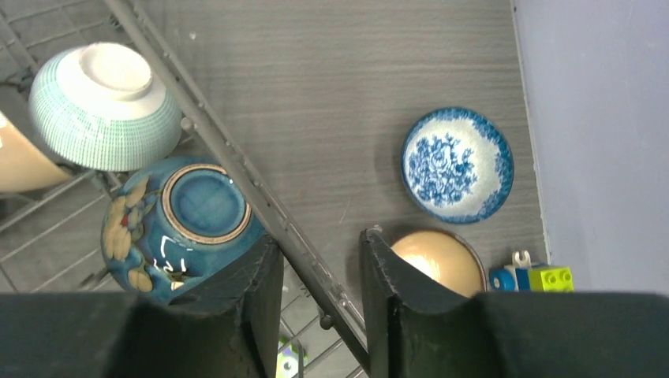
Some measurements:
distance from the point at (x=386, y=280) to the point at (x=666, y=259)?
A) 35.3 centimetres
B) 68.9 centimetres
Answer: A
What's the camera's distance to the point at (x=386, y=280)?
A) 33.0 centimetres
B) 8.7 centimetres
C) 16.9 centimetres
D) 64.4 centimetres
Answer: B
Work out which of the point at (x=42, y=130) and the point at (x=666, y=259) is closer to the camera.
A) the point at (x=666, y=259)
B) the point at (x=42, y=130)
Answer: B
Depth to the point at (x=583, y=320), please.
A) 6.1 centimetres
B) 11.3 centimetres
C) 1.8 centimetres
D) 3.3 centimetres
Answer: D
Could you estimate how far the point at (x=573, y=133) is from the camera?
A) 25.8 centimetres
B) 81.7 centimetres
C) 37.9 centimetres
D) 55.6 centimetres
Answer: C
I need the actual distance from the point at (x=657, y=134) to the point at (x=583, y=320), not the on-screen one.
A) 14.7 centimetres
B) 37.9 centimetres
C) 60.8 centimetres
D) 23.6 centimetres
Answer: B
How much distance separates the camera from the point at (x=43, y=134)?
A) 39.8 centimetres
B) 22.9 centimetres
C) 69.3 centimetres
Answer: B
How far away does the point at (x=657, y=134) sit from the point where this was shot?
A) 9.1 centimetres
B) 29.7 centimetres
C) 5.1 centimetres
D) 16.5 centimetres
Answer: B
